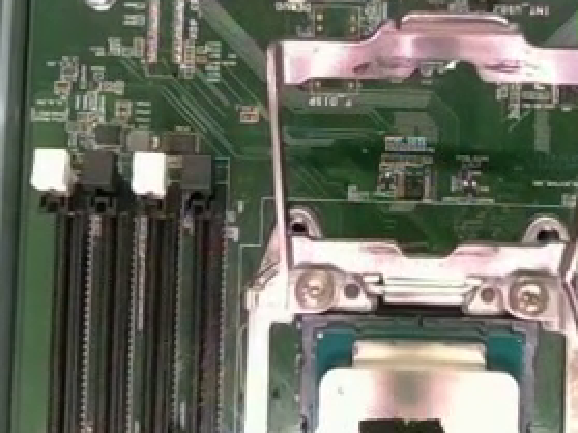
Tell me the distance from the viewpoint to the point at <257, 59>.
approximately 7.3 inches
Compute the norm of the vector from the point at <154, 117> to the point at <274, 293>.
approximately 1.9 inches
Depth reading at the point at <392, 123>?
approximately 7.2 inches
What depth does the camera see the point at <487, 318> at?
approximately 7.1 inches
The point at <257, 59> is how far from the point at <117, 40>?
approximately 1.3 inches
Could you work out the distance between the point at <487, 318> and the point at <338, 92>?
approximately 2.3 inches
